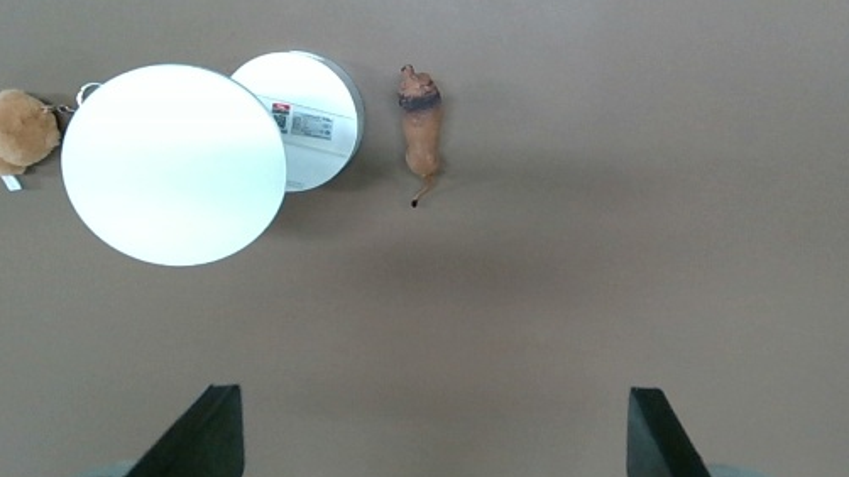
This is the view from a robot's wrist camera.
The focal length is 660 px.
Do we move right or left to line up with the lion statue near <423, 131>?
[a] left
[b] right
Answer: [a] left
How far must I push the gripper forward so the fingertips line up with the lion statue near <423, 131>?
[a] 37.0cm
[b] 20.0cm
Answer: [a] 37.0cm
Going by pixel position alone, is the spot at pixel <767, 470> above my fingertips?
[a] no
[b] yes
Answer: [a] no
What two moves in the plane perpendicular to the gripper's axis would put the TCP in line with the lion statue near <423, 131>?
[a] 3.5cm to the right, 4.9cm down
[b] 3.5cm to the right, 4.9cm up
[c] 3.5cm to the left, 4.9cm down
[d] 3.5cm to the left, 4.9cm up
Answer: [d] 3.5cm to the left, 4.9cm up
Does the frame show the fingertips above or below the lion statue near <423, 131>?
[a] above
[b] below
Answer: [b] below
